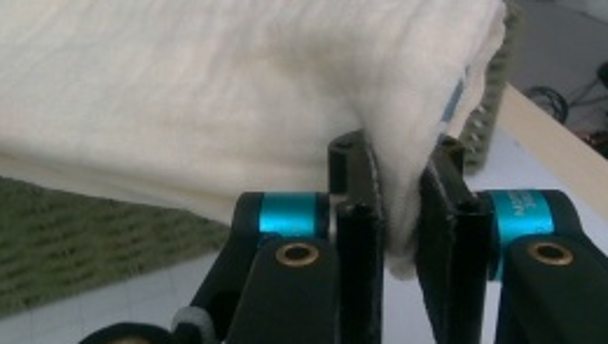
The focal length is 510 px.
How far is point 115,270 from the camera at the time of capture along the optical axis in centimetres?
28.6

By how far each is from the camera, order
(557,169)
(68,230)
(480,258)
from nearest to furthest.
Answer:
1. (480,258)
2. (68,230)
3. (557,169)

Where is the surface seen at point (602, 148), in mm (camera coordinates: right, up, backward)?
(824, 64, -1343)

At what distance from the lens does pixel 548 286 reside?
0.059 meters

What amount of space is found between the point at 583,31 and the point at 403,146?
2227 millimetres

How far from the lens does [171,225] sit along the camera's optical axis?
0.928 feet

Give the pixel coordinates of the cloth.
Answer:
[134,76]

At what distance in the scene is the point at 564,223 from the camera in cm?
7.5

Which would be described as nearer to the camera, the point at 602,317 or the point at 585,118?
the point at 602,317

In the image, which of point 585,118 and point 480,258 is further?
point 585,118

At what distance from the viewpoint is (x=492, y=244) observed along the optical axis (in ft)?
0.251

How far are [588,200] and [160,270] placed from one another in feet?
0.973

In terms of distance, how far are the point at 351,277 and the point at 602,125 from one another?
5.567 ft

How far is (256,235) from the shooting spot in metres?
0.081

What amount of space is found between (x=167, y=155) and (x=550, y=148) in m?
0.345

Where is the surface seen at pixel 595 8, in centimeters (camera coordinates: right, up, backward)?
(123.9, 69.6, -205.0)

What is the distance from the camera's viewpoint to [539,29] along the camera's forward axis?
196.5 cm

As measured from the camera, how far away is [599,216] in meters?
0.324
